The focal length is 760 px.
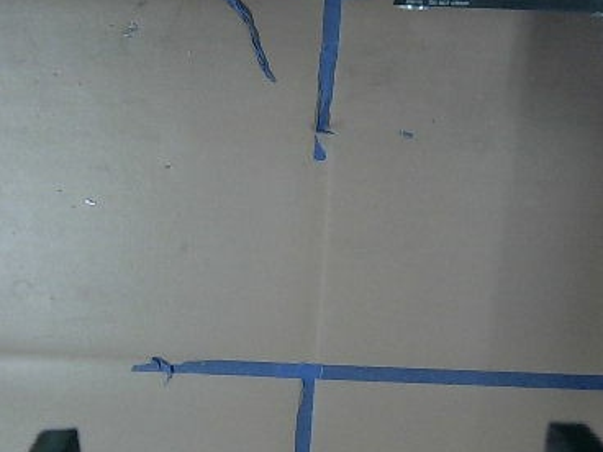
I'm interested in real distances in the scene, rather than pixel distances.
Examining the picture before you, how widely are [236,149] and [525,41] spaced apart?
182mm

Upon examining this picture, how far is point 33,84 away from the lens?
44.2 cm

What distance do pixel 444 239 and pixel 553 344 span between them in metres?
0.100

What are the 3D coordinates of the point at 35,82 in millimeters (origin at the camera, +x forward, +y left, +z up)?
(442, 159, 85)

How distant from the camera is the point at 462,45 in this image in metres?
0.450

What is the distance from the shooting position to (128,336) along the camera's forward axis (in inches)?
19.21

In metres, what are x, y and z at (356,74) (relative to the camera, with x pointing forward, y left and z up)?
(0.451, -0.033, 0.090)

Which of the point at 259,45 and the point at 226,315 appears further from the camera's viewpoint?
the point at 226,315

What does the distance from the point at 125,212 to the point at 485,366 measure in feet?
0.819

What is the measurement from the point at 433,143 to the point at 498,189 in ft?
0.164

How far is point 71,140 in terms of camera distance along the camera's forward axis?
17.81 inches

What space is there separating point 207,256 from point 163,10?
15.2 centimetres

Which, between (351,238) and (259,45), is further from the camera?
(351,238)

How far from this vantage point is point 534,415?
516mm

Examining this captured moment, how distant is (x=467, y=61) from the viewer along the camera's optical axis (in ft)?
1.486

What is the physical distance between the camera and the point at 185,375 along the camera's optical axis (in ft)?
1.630

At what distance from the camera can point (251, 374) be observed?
499 millimetres

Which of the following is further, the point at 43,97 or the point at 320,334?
the point at 320,334

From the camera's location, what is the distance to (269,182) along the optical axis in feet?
1.529

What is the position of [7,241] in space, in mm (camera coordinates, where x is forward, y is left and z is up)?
(467, 183, -10)

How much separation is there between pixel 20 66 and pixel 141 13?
0.260ft
